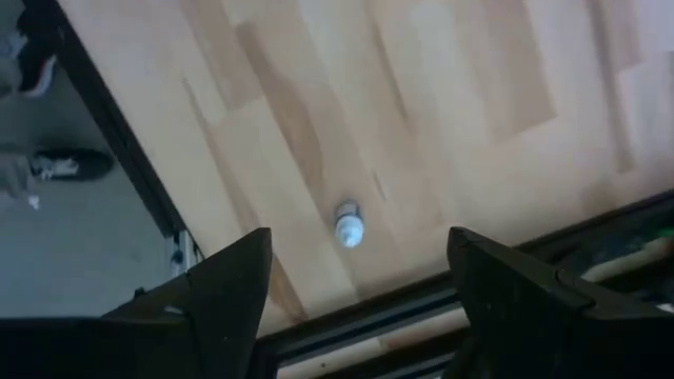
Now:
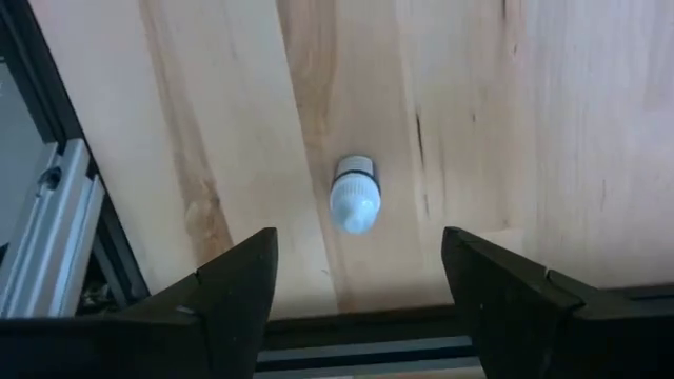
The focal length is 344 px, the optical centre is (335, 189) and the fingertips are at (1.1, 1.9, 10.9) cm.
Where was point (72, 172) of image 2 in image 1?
[187, 251]
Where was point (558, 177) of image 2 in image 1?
[460, 185]
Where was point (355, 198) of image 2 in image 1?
[349, 228]
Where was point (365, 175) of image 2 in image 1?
[353, 214]
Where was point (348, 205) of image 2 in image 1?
[346, 233]
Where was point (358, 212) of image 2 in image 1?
[352, 235]
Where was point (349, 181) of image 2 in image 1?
[344, 220]
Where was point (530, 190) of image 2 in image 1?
[447, 195]
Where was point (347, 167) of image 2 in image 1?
[341, 212]
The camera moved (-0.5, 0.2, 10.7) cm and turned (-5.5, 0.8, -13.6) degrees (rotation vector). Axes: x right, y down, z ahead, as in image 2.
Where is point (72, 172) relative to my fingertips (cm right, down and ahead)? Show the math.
Same point in image 1: (187, 251)
Lens distortion: small
Corrected for the turn = (187, 251) rotated by (5.5, -0.8, 13.6) degrees = (176, 181)
Parallax in x = 176 − 72 = 104 px
Pixels from centre = 176 − 335 = -159 px
Depth = (focal length × move right − pixels from centre × move ahead) / parallax = (344 × (-0.5) − (-159) × 10.7) / 104 = (-172 − (-1701.3)) / 104 = 1529.3 / 104 = 14.7 cm
Right of the camera ≈ -11.4 cm
Down from the camera ≈ -0.8 cm
From the fingertips = (right, down, depth) − fingertips = (-11.4, -0.8, 14.7) − (1.1, 1.9, 10.9) = (-12.5, -2.7, 3.8) cm
Would the fingertips close on that exact spot? no
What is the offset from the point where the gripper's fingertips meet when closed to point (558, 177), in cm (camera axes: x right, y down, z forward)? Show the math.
Same point in image 1: (460, 185)
Lens distortion: small
Corrected for the turn = (460, 185) rotated by (5.5, -0.8, 13.6) degrees = (456, 181)
Parallax in x = 456 − 558 = -102 px
Pixels from centre = 456 − 335 = 121 px
Depth = (focal length × move right − pixels from centre × move ahead) / parallax = (344 × (-0.5) − 121 × 10.7) / (-102) = (-172 − 1294.7) / (-102) = -1466.7 / (-102) = 14.4 cm
Right of the camera = (x − centre x) × depth / focal length = (558 − 335) × 14.4 / 344 = 9.3 cm
Down from the camera = (y − centre y) × depth / focal length = (177 − 189) × 14.4 / 344 = -0.5 cm
From the fingertips = (right, down, depth) − fingertips = (9.3, -0.5, 14.4) − (1.1, 1.9, 10.9) = (8.2, -2.4, 3.5) cm
Would the fingertips close on that exact spot? no
